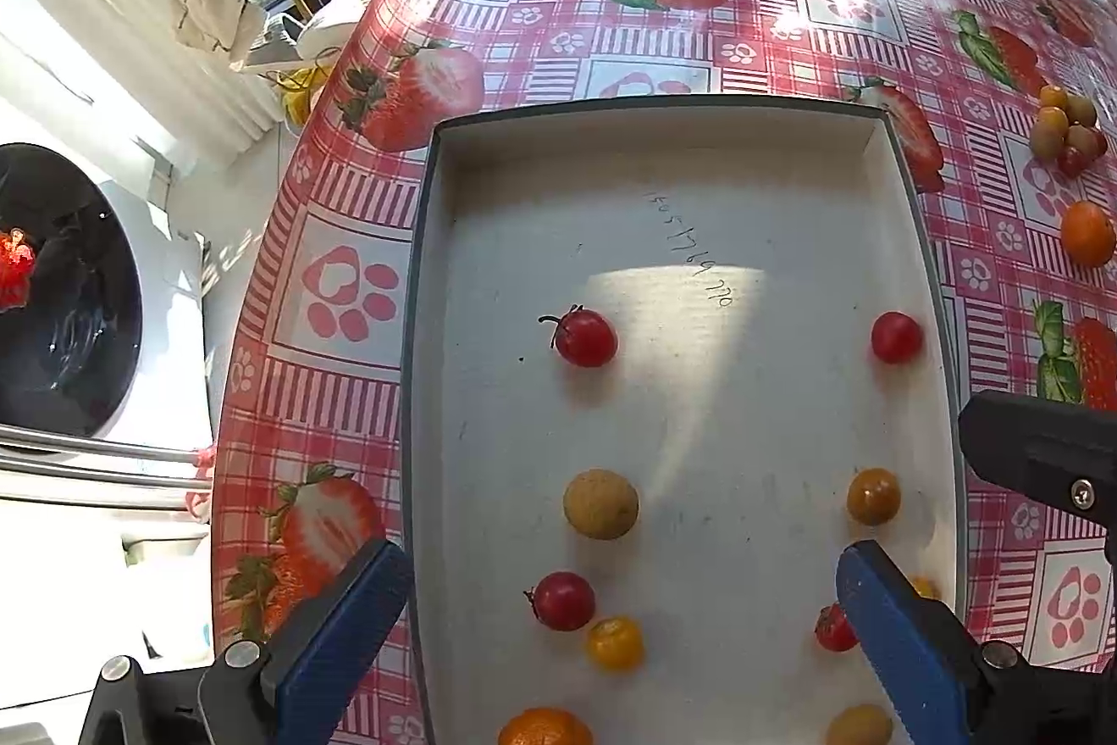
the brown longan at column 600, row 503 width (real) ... 2.8 centimetres
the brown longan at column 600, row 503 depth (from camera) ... 18.2 centimetres
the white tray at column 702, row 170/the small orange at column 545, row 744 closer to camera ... The small orange
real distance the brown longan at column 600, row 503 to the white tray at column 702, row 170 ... 15.5 centimetres
